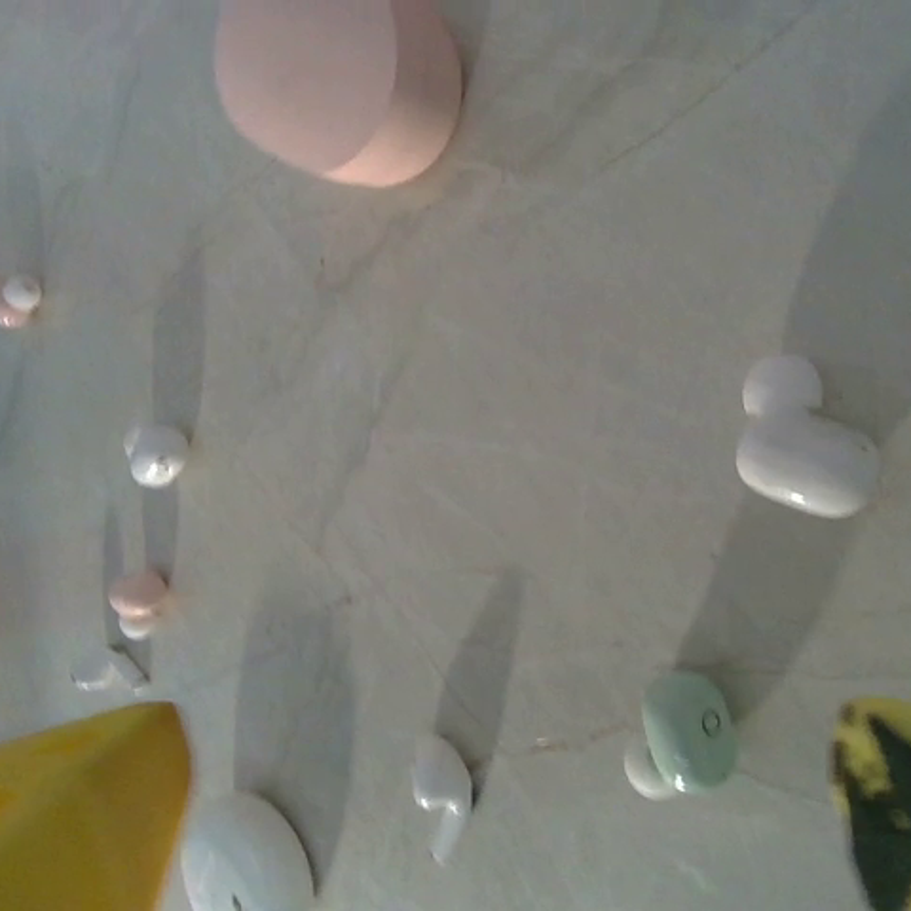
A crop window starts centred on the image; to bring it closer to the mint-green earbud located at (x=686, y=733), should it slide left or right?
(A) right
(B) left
(A) right
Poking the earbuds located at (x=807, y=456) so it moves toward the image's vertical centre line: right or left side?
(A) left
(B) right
(B) right
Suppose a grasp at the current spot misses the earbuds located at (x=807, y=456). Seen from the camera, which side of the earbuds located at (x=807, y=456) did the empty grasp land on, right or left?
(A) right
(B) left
(B) left
